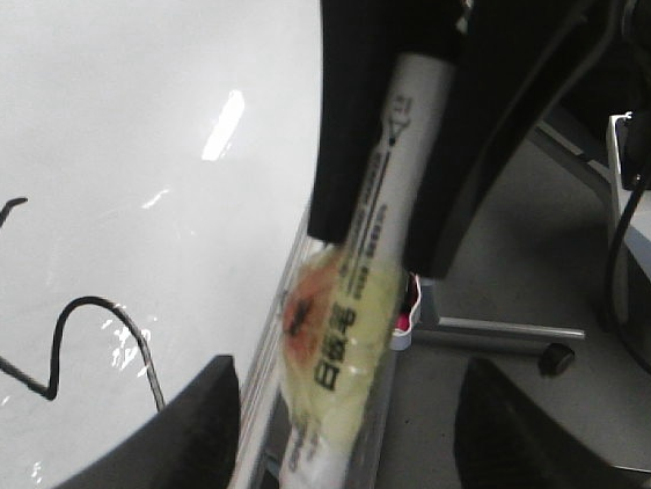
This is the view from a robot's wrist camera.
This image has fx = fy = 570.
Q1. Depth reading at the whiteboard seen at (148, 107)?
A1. About 32.1 cm

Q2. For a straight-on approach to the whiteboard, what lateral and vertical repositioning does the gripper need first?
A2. 10.9 cm to the left, 2.6 cm up

